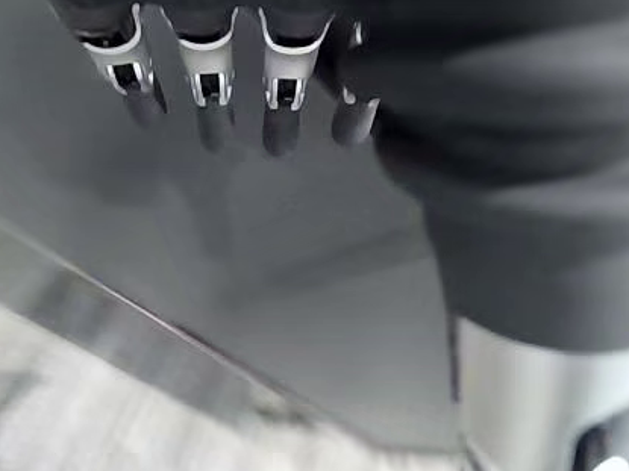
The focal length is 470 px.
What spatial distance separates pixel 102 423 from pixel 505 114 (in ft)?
2.222

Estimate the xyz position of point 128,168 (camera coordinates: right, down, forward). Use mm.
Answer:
(-132, -47, 319)

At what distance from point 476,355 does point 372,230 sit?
0.639ft

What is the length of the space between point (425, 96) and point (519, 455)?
0.090m

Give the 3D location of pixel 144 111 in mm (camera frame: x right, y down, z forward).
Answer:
(-56, -41, 148)

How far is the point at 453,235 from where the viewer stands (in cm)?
8.9

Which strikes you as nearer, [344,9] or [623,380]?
[344,9]

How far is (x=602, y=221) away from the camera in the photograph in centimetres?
7.5

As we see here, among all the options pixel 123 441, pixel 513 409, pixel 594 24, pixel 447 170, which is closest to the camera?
pixel 594 24

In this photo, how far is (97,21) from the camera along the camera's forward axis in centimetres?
8.7

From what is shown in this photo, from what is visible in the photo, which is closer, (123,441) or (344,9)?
(344,9)

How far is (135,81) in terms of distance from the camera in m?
0.133

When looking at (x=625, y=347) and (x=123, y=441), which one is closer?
(x=625, y=347)

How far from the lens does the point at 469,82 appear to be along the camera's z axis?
0.220 feet

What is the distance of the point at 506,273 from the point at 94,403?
2.139 feet

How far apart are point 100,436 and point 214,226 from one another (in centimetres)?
42.9

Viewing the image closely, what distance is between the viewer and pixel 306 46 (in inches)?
4.83

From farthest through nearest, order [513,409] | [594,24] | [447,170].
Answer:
[513,409] > [447,170] > [594,24]

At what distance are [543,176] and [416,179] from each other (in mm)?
19

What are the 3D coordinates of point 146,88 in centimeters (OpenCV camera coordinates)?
(-5.2, -4.5, 13.8)

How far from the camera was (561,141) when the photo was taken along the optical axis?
0.231 feet

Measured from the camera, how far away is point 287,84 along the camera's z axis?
0.141 meters

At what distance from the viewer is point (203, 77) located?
13.7 cm
